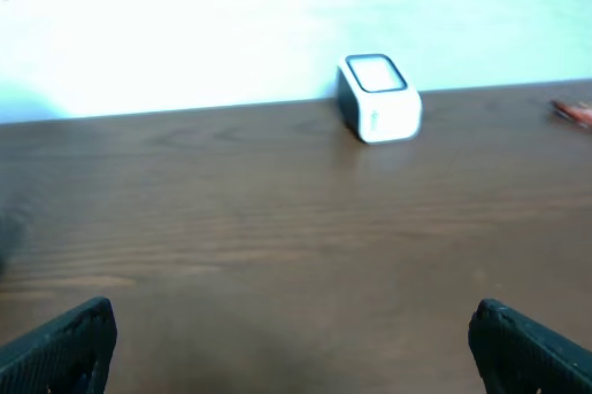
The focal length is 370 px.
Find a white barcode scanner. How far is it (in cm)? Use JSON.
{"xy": [381, 106], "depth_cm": 48.2}
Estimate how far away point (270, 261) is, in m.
0.34
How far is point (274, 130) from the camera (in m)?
0.55
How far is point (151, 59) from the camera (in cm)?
54.7
